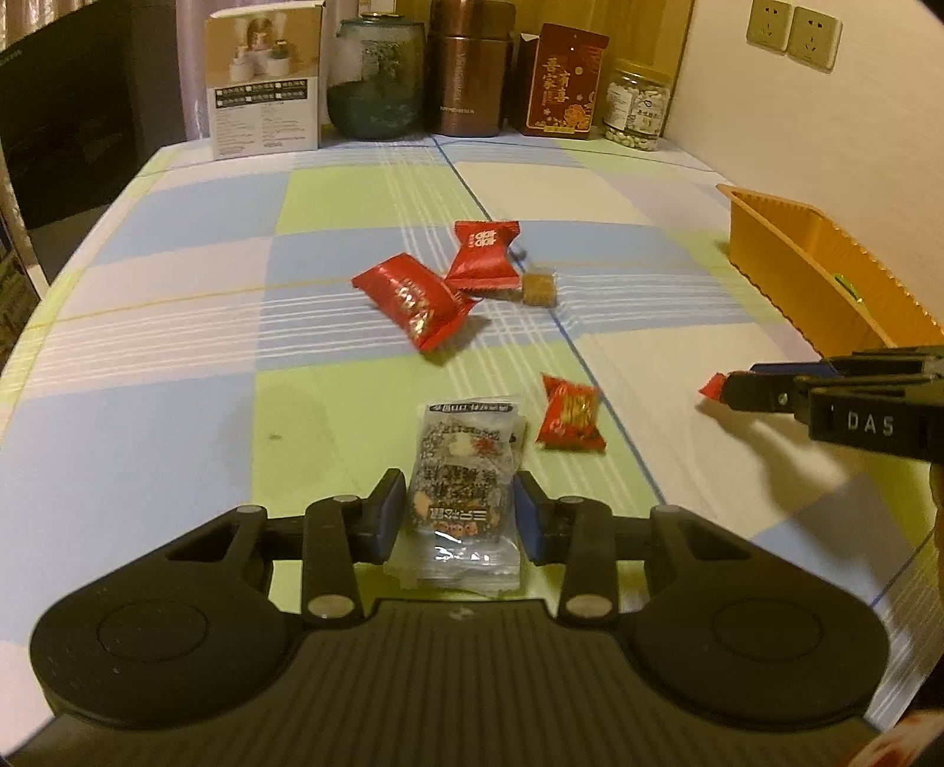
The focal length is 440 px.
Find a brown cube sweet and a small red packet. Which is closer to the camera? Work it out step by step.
Brown cube sweet: at (539, 288), depth ≈ 27.1 cm
Small red packet: at (570, 413), depth ≈ 19.4 cm
Compare the depths: 19.4 < 27.1
Closer to the camera: small red packet
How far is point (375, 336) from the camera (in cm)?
23.7
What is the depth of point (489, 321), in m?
0.256
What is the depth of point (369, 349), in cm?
23.0
